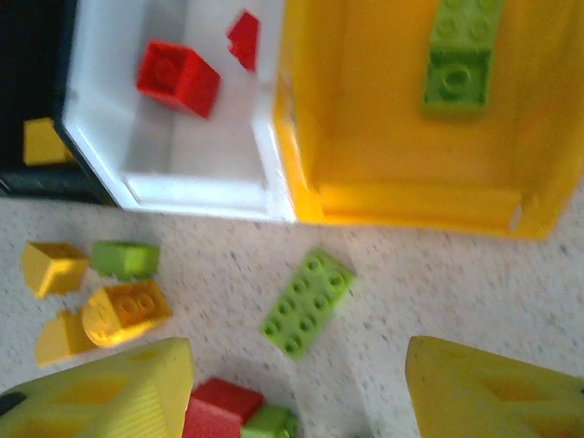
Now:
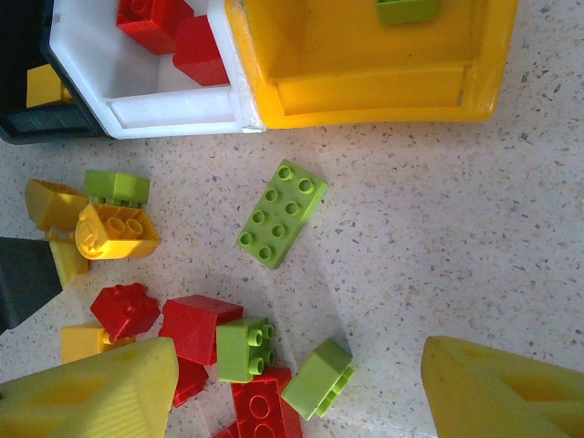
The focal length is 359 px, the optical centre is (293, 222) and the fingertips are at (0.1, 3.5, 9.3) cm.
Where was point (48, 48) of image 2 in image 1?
[62, 128]
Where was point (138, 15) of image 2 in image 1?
[162, 84]
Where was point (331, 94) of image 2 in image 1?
[375, 201]
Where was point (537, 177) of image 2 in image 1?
[574, 292]
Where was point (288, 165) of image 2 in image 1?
[317, 256]
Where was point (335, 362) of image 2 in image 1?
out of view
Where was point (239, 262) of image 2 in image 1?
[259, 347]
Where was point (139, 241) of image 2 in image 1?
[150, 320]
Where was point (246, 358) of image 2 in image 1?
out of view
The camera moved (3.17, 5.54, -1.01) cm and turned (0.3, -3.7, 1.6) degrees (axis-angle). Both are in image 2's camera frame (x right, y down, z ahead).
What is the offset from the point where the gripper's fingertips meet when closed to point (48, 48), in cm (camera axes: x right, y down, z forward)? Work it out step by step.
Same point in image 1: (62, 128)
Lens distortion: small
With the camera's turn undone = (62, 128) rotated by (-0.3, 3.7, -1.6) degrees = (91, 139)
Parallax in y = 139 - 48 = 91 px
Pixels from centre = 139 - 222 = -83 px
Depth = (focal length · move down - pixels from centre · move ahead) / parallax = (359 · 5.54 - (-83) · (-1.01)) / 91 = (1988.86 - 83.83) / 91 = 1905.03 / 91 = 20.9 cm
Right of the camera ≈ -14.4 cm
Down from the camera ≈ -10.3 cm
Offset = (right, down, depth) - fingertips = (-14.4, -10.3, 20.9) - (0.1, 3.5, 9.3) = (-14.5, -13.8, 11.6) cm
Would the fingertips close on that exact spot? no
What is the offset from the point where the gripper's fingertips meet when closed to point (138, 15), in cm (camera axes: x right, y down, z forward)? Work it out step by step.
Same point in image 1: (162, 84)
Lens distortion: small
With the camera's turn undone = (162, 84) rotated by (-0.3, 3.7, -1.6) degrees = (184, 92)
Parallax in y = 92 - 15 = 77 px
Pixels from centre = 92 - 222 = -130 px
Depth = (focal length · move down - pixels from centre · move ahead) / parallax = (359 · 5.54 - (-130) · (-1.01)) / 77 = (1988.86 - 131.3) / 77 = 1857.56 / 77 = 24.1 cm
Right of the camera ≈ -10.6 cm
Down from the camera ≈ -14.1 cm
Offset = (right, down, depth) - fingertips = (-10.6, -14.1, 24.1) - (0.1, 3.5, 9.3) = (-10.7, -17.6, 14.8) cm
Would the fingertips close on that exact spot? no
